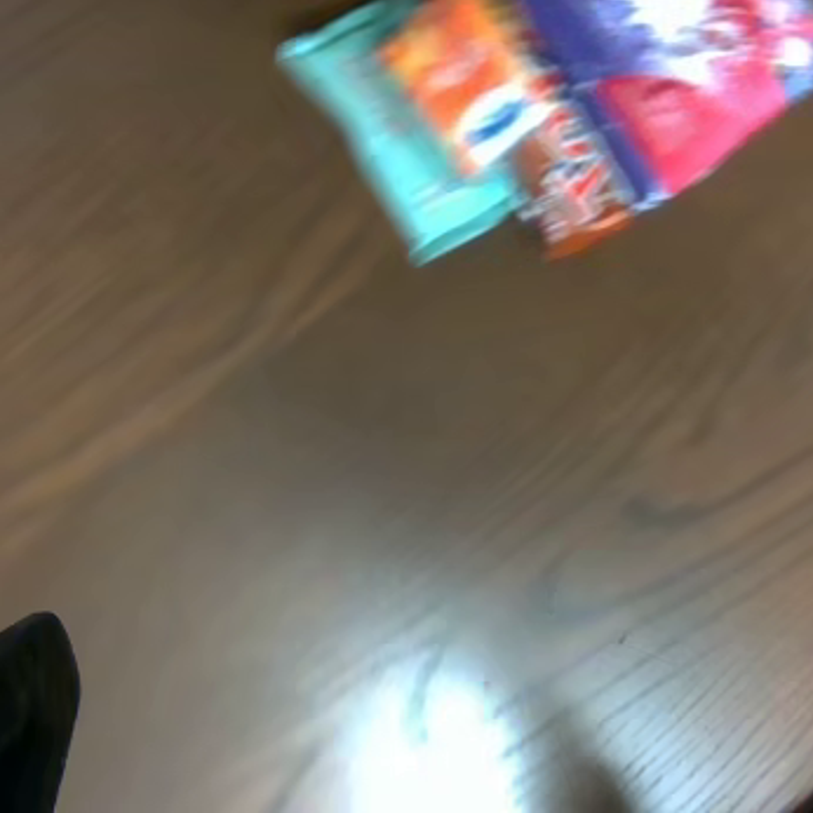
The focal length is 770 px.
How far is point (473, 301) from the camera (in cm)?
41.5
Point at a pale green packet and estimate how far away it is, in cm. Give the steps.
Pixel: (442, 205)
Edge pixels: (343, 18), (461, 242)
Size in pixels = √((461 - 343)² + (242 - 18)²) = 253 px
Real size ≈ 12.7 cm
Distance from the camera = focal length · real size / size in pixels = 770 · 12.7 / 253 = 38.7 cm
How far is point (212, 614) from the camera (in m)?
0.409
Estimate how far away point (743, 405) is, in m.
0.420
